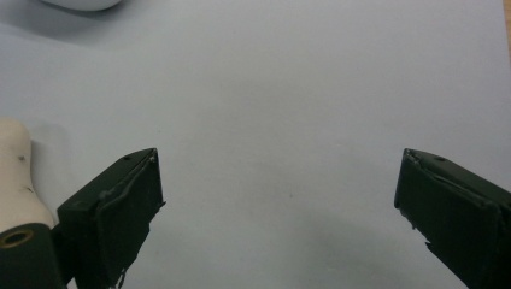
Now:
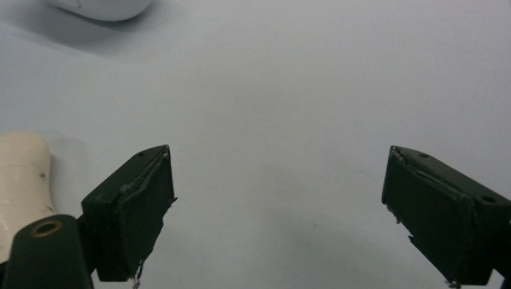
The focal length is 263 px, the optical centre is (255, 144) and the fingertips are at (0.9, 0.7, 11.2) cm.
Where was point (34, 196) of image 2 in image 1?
[12, 177]
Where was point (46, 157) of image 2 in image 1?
[26, 142]
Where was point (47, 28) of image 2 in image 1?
[29, 21]
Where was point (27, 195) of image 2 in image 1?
[3, 176]
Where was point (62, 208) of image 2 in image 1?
[44, 191]
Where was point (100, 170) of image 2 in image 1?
[82, 153]
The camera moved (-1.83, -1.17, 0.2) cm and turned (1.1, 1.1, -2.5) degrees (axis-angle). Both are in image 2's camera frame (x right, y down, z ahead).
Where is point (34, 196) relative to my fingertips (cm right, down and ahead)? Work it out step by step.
In image 1: (12, 177)
Lens distortion: small
With the camera's turn undone = (12, 177) rotated by (-1.1, -1.1, 2.5) degrees = (1, 172)
Parallax in x = 1 - 34 = -33 px
Pixels from centre = 1 - 255 = -254 px
Depth = (focal length × move right - pixels from centre × move ahead) / parallax = (263 × (-1.83) - (-254) × 0.2) / (-33) = (-481.29 - (-50.8)) / (-33) = -430.49 / (-33) = 13.0 cm
Right of the camera = (x - centre x) × depth / focal length = (34 - 255) × 13.0 / 263 = -10.9 cm
Down from the camera = (y - centre y) × depth / focal length = (196 - 144) × 13.0 / 263 = 2.6 cm
Offset = (right, down, depth) - fingertips = (-10.9, 2.6, 13.0) - (0.9, 0.7, 11.2) = (-11.8, 1.9, 1.8) cm
Would closing now pinch that exact spot? no
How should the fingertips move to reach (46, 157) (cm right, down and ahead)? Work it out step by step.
In image 1: (26, 142)
Lens distortion: small
With the camera's turn undone = (26, 142) rotated by (-1.1, -1.1, 2.5) degrees = (17, 137)
Parallax in x = 17 - 46 = -29 px
Pixels from centre = 17 - 255 = -238 px
Depth = (focal length × move right - pixels from centre × move ahead) / parallax = (263 × (-1.83) - (-238) × 0.2) / (-29) = (-481.29 - (-47.6)) / (-29) = -433.69 / (-29) = 15.0 cm
Right of the camera ≈ -12.1 cm
Down from the camera ≈ 0.7 cm
Offset = (right, down, depth) - fingertips = (-12.1, 0.7, 15.0) - (0.9, 0.7, 11.2) = (-13.0, 0.0, 3.8) cm
Would closing now pinch that exact spot? no
